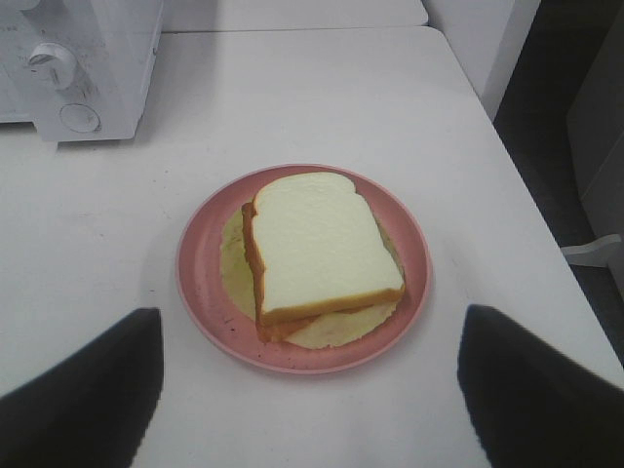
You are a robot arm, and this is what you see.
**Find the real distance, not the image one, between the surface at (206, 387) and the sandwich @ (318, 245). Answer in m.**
Approximately 0.132 metres.

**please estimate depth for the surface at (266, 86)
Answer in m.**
Approximately 0.601 metres.

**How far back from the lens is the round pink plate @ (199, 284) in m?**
Approximately 0.397 metres.

